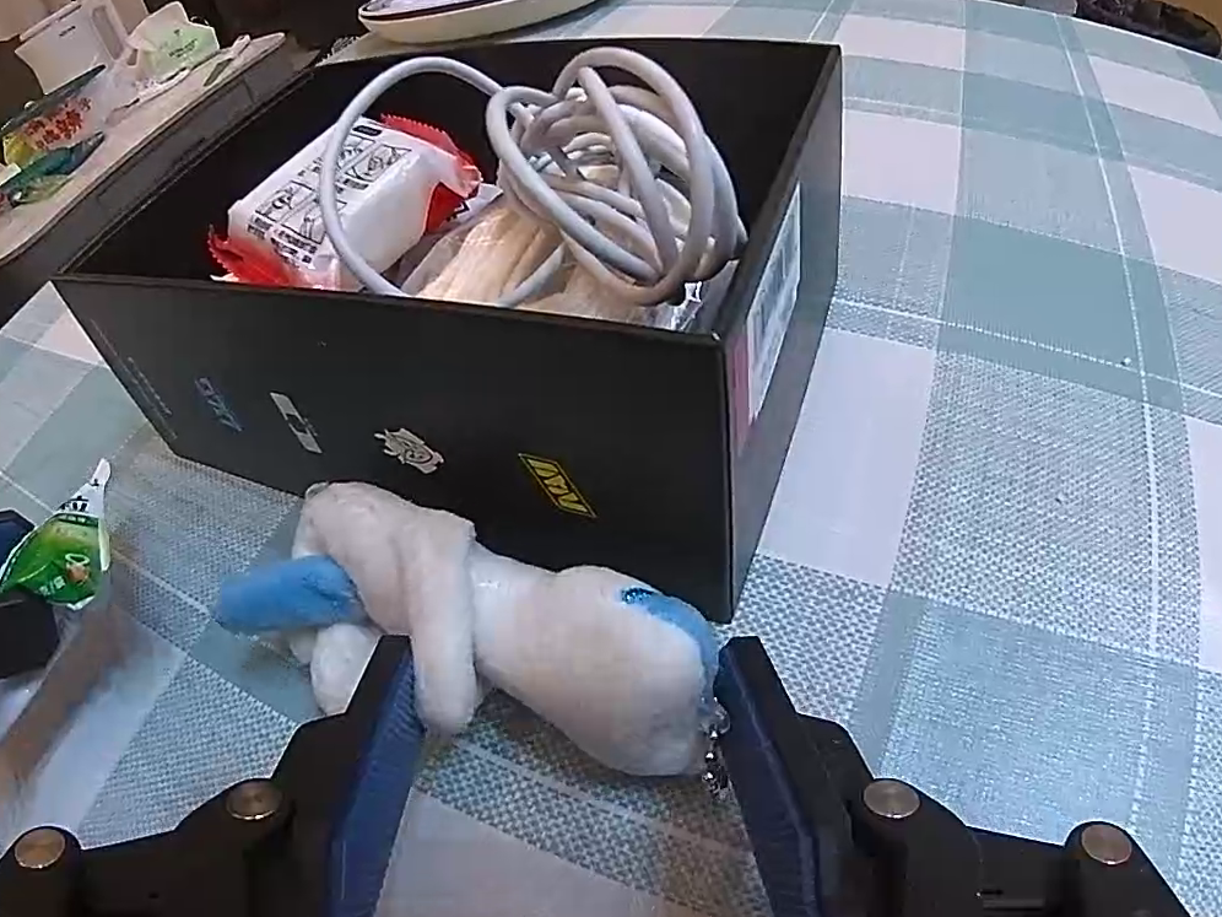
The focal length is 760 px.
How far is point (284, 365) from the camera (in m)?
0.142
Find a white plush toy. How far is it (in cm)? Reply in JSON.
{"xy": [611, 661], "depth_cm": 10.6}
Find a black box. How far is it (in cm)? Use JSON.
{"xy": [632, 449], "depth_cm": 11.6}
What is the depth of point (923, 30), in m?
0.341
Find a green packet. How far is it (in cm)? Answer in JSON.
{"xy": [59, 561], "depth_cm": 13.6}
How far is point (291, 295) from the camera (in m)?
0.123
